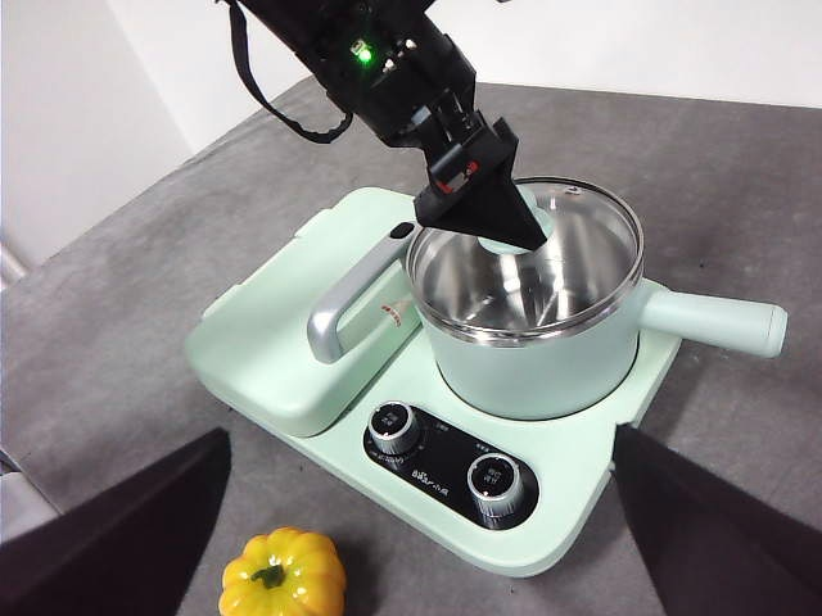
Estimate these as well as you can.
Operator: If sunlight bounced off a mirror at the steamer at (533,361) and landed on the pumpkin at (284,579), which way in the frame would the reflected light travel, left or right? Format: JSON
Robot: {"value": "left"}
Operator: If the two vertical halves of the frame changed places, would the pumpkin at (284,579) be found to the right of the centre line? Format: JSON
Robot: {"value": "yes"}
